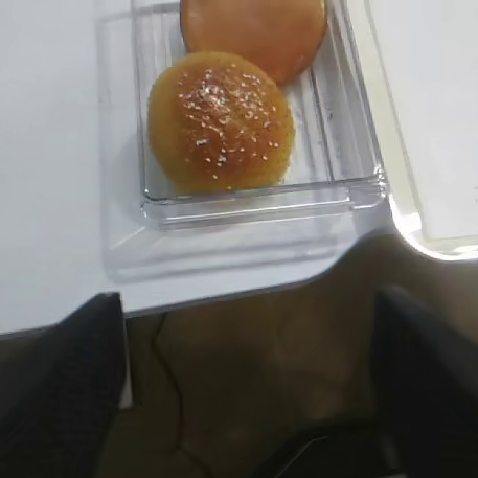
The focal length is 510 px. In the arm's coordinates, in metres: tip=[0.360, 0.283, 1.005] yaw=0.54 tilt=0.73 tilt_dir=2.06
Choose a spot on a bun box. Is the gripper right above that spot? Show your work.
Bun box: at (244, 200)
Where the gripper would land: (221, 411)
Offset right in the picture ≈ 0.007 m
Offset up in the picture ≈ 0.095 m
Picture right, in the arm's axes = (cos(yaw), sin(yaw)) = (cos(0.54), sin(0.54)) = (0.858, 0.514)
Picture up, in the arm's axes = (-sin(yaw), cos(yaw)) = (-0.514, 0.858)
Move = offset right × picture right + offset up × picture up = 0.007 × (0.858, 0.514) + 0.095 × (-0.514, 0.858) = (-0.043, 0.085) m
New position = tip + move = (0.360, 0.283) + (-0.043, 0.085) = (0.317, 0.368) m
Length of the move = √((-0.043)² + 0.085²) = 0.095 m
Lined up (within 0.02 m)? 0.095 ≥ 0.02, so no
